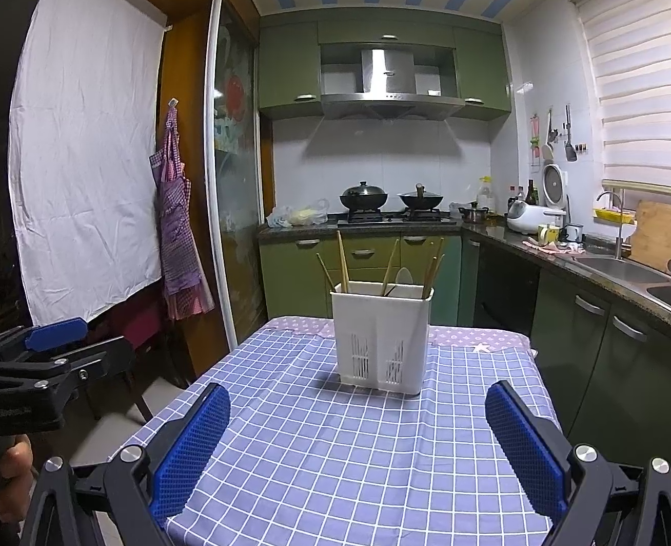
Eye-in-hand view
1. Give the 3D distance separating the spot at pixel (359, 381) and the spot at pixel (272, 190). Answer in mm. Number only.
2073
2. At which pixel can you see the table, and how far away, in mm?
(356, 474), 308 millimeters
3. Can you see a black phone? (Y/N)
N.
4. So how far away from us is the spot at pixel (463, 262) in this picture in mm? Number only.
1878
